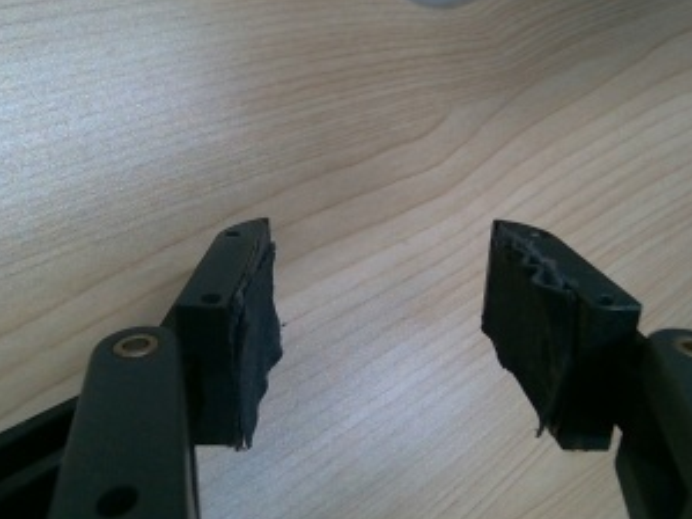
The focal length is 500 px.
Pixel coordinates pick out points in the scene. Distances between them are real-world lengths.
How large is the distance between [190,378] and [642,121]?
204 mm

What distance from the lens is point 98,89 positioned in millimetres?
110

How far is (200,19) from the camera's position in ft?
0.395

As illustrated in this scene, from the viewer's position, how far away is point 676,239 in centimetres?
21.6

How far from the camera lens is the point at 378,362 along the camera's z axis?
0.484 ft

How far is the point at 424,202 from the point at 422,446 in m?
0.075

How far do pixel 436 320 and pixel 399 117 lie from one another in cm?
6.3

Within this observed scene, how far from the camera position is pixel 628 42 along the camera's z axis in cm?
19.8

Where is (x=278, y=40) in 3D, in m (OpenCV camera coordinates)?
(-0.018, -0.057, 0.130)

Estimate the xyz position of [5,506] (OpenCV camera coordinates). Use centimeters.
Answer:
(-4.1, 3.0, 5.9)

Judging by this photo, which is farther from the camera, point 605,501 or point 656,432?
point 605,501

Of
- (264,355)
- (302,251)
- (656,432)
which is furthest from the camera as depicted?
(302,251)

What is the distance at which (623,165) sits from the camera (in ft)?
0.652

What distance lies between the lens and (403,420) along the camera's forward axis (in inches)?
6.00

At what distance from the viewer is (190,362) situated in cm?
7.6

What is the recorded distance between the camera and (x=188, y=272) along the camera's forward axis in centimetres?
12.1

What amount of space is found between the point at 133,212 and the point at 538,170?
0.437 ft

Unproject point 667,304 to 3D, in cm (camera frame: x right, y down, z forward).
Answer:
(13.5, 1.9, 21.4)

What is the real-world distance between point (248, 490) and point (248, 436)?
0.055 m

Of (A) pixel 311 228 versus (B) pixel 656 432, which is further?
(A) pixel 311 228

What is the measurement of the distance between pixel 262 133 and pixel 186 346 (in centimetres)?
7.0

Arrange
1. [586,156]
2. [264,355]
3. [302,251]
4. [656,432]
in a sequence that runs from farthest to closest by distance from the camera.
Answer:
[586,156], [302,251], [264,355], [656,432]

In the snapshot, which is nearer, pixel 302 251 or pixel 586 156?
pixel 302 251
